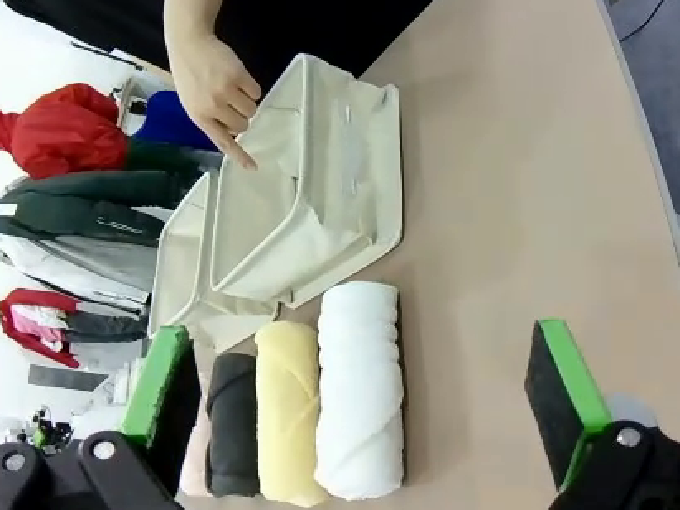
Prompt: How long would a straight line from the white terry towel at (359, 428) to the grey towel at (230, 394) be, in inches?
Response: 14

Prompt: Of the two, the grey towel at (230, 394) and the yellow towel at (285, 376), which one is farther back?
Response: grey towel

Prompt: narrower than 1.3 in, the white terry towel at (359, 428)? True or false?
Response: false

